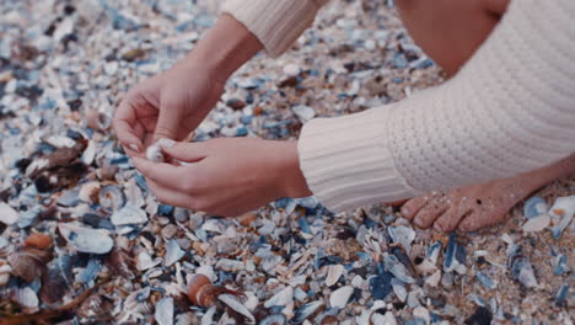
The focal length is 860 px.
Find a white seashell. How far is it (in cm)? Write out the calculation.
Location: (86, 239)
Endpoints: (58, 228), (112, 246)
Size in pixels = √((112 - 58)² + (246 - 228)²) = 57 px
Real size ≈ 5.3 cm
Depth = focal length · real size / size in pixels = 860 · 5.3 / 57 = 80.0 cm
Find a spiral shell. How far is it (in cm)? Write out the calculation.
Location: (205, 291)
Endpoints: (188, 288), (242, 294)
Size in pixels = √((242 - 188)² + (294 - 288)²) = 54 px
Real size ≈ 4.8 cm
Depth = focal length · real size / size in pixels = 860 · 4.8 / 54 = 76.4 cm
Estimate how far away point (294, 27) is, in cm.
84.2
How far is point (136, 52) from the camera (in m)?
1.072
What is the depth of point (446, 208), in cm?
84.1
